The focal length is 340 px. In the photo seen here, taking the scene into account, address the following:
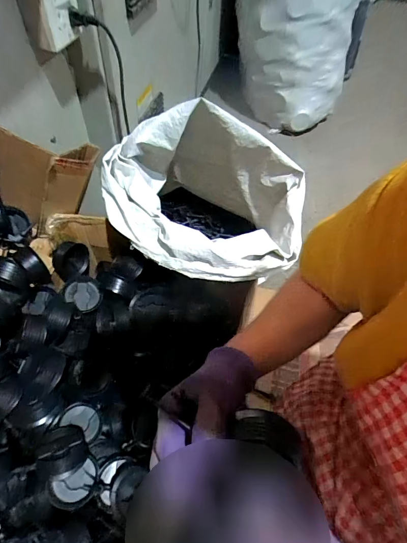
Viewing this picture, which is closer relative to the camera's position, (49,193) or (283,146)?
(49,193)

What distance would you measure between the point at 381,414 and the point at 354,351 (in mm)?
55

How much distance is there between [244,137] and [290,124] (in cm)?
88.1

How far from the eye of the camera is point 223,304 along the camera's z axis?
71.7 cm

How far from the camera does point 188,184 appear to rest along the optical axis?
77.9 centimetres

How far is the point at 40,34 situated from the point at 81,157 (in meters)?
0.19

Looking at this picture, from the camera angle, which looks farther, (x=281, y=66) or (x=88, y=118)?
(x=281, y=66)

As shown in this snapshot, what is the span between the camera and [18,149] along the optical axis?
0.53 metres

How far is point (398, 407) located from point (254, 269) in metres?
0.32

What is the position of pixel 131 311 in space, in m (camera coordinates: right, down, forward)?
(-0.139, 0.078, 0.652)

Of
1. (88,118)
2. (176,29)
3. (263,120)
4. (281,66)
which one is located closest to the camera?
(88,118)

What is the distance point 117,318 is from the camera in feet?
2.10

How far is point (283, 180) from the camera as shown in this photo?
0.60m

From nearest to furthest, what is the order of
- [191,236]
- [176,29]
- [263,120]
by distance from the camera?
1. [191,236]
2. [176,29]
3. [263,120]

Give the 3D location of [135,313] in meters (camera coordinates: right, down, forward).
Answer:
(-0.133, 0.080, 0.654)

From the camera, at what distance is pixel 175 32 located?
2.949 ft

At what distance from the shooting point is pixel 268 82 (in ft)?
3.77

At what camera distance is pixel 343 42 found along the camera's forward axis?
1131mm

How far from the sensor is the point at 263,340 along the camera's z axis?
366mm

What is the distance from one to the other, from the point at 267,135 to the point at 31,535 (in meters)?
1.36

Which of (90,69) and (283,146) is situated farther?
(283,146)

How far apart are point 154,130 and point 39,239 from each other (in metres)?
0.31

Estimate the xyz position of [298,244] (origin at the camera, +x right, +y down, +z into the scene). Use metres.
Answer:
(0.163, -0.046, 0.577)
